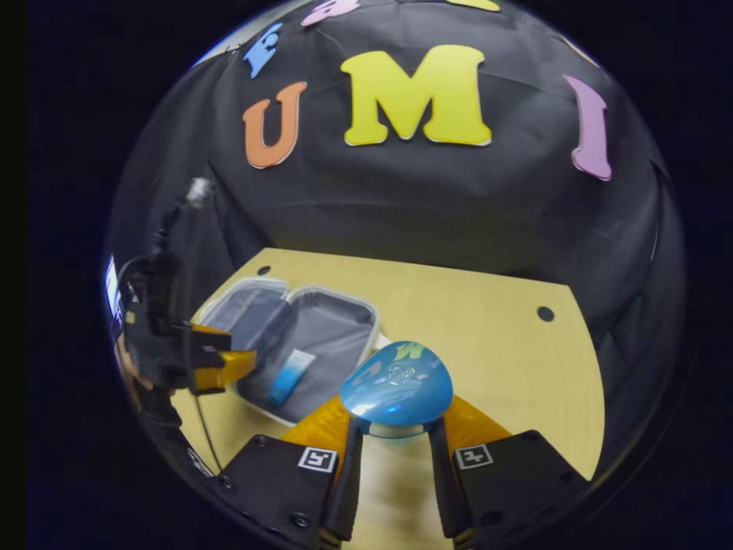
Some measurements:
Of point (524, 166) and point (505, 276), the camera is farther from point (505, 276).
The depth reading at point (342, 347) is forty-five centimetres.
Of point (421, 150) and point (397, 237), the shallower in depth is point (421, 150).
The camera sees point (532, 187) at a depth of forty centimetres.
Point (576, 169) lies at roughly thirty-two centimetres from the camera.
